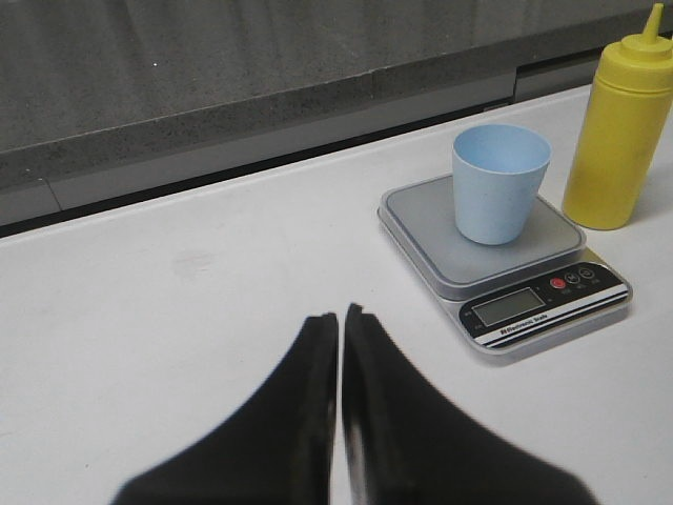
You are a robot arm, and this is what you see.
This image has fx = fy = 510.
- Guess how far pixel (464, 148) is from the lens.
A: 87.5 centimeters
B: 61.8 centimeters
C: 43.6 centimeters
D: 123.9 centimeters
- C
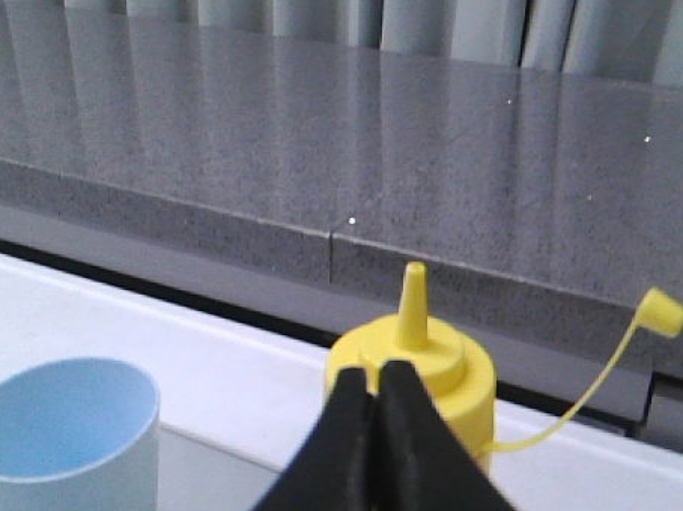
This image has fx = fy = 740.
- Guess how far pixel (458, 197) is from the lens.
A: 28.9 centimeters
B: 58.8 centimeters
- B
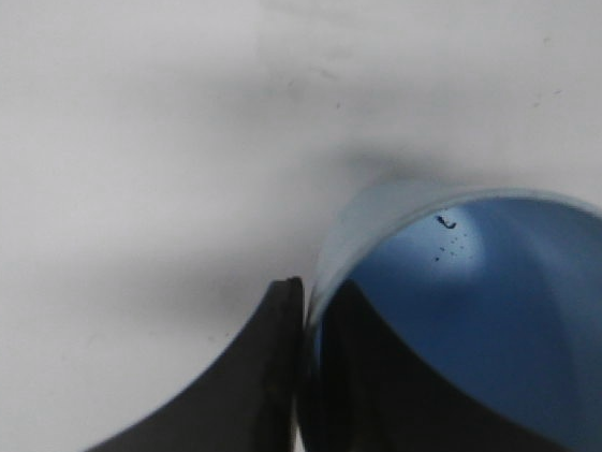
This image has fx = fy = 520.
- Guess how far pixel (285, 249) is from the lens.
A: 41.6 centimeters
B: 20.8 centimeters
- B
